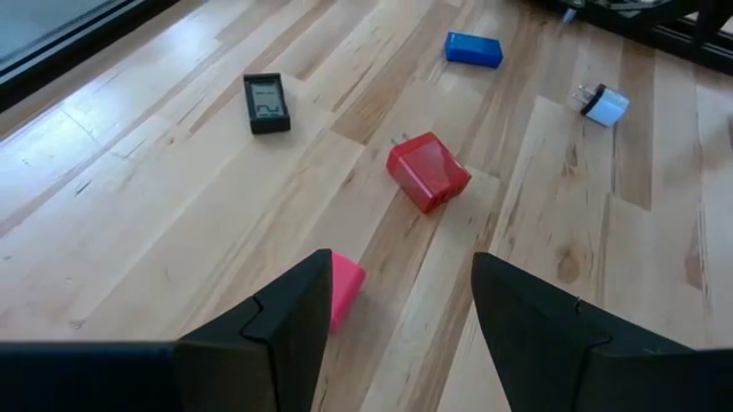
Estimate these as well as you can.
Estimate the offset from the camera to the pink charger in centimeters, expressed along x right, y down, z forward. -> -1.2, 4.2, 23.9
